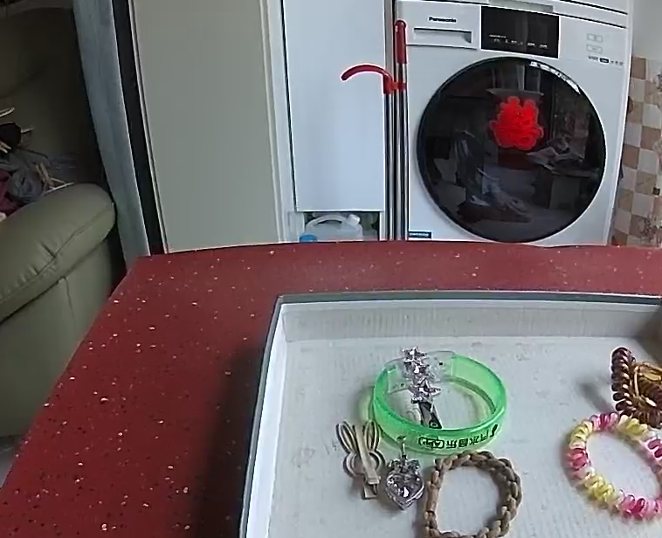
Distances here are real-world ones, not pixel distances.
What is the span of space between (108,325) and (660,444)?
0.40 m

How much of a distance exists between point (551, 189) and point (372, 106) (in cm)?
49.9

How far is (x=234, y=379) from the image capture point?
13.17 inches

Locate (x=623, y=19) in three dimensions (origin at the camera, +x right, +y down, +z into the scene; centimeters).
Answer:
(71.3, -68.2, 112.1)

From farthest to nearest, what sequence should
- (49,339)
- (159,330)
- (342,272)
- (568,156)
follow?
(568,156), (49,339), (342,272), (159,330)

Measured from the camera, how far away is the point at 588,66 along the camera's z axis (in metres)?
1.18

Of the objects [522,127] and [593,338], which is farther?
[522,127]

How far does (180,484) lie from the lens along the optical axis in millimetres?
252

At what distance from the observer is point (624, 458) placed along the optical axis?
247 mm

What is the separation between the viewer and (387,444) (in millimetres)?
266

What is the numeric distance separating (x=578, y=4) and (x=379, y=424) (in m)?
1.28

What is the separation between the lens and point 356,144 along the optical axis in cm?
136.2

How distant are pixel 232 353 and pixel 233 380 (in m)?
0.03

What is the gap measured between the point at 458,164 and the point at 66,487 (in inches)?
48.27

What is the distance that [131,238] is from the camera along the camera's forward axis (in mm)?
1159

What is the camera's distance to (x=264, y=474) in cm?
23.4

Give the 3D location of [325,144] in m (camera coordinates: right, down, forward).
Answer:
(-0.013, -0.324, 1.368)

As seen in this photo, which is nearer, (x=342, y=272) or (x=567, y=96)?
(x=342, y=272)

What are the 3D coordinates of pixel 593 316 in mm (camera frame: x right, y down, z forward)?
(188, 25, 356)

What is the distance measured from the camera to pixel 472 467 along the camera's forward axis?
0.810 ft

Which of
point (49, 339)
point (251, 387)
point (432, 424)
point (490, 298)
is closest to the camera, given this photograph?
point (432, 424)

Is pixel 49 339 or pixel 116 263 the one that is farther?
pixel 116 263

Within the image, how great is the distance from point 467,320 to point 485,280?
0.10 meters
